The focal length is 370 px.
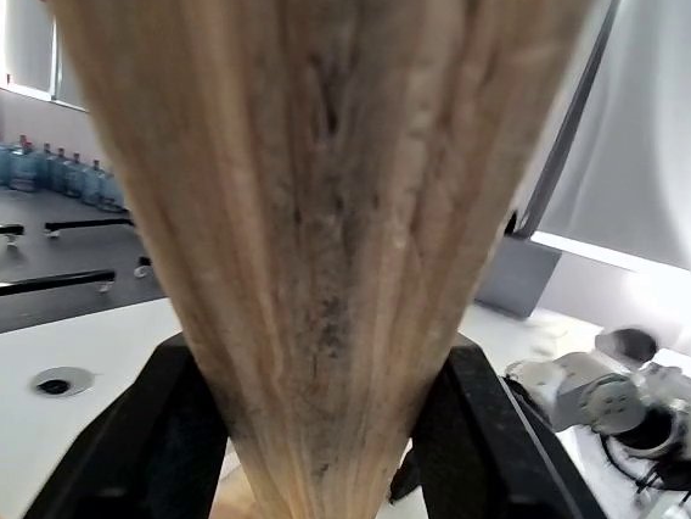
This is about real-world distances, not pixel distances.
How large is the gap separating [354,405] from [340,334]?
1.8 centimetres

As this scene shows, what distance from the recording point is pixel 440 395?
66 millimetres

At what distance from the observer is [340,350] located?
56 millimetres

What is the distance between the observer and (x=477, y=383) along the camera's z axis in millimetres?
63

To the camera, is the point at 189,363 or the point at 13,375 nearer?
the point at 189,363

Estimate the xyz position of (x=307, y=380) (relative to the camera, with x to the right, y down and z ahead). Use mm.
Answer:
(-6, 20, 59)

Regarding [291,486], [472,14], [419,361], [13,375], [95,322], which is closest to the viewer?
[472,14]

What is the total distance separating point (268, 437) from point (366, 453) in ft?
0.071

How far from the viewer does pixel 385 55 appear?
0.119 ft

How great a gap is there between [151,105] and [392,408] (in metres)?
0.060

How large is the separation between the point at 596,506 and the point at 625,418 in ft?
1.263

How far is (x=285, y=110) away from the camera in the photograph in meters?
0.038

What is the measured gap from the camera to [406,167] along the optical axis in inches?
1.69

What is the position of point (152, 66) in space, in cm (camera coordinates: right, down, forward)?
(-1.9, -1.8, 3.7)

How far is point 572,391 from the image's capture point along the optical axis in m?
0.337

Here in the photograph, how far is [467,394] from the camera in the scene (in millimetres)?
60

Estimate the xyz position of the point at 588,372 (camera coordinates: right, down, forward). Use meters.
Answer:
(0.229, 0.107, 0.350)

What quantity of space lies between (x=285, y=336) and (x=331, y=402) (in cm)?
1.7

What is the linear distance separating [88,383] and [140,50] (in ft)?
1.523

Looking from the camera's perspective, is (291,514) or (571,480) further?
(291,514)

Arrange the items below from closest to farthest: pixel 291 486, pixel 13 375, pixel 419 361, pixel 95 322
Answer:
pixel 419 361
pixel 291 486
pixel 13 375
pixel 95 322

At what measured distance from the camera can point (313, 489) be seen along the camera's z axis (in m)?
0.083

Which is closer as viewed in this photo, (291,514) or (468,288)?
(468,288)
